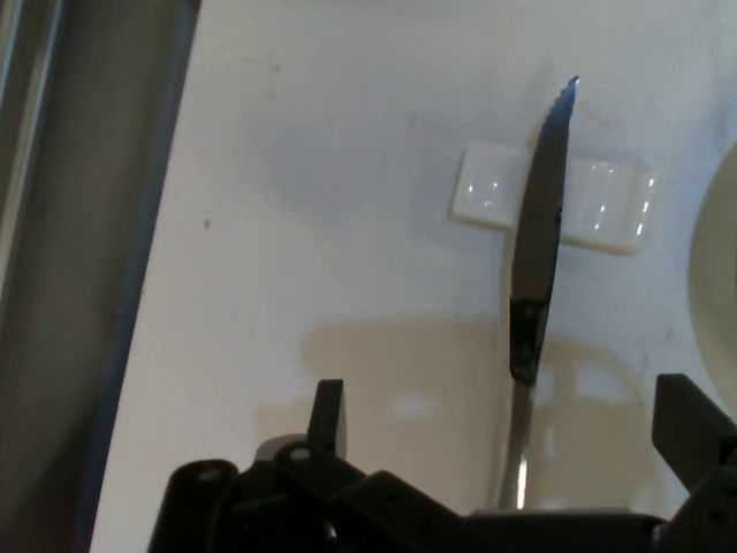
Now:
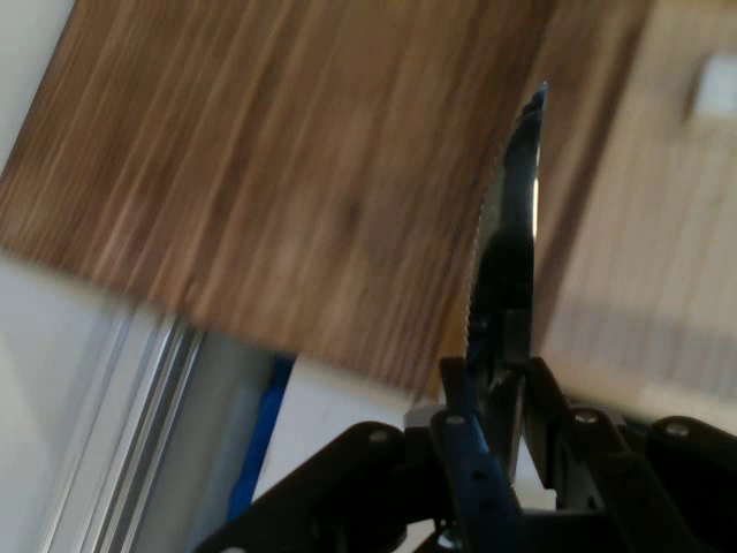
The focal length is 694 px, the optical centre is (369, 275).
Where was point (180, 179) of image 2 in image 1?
out of view
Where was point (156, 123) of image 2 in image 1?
out of view
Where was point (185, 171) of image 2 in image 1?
out of view
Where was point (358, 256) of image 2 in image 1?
out of view
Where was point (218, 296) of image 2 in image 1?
out of view
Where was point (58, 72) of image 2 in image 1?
out of view
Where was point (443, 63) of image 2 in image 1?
out of view
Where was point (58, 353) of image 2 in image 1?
out of view
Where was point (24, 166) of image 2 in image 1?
out of view
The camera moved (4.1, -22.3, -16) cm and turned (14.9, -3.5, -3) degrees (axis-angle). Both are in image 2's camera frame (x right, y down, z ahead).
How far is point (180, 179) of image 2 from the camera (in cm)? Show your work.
In image 1: out of view, so can't triangulate
Estimated depth ≈ 45.8 cm
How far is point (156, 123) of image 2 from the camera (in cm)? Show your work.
In image 1: out of view, so can't triangulate
Estimated depth ≈ 47.4 cm
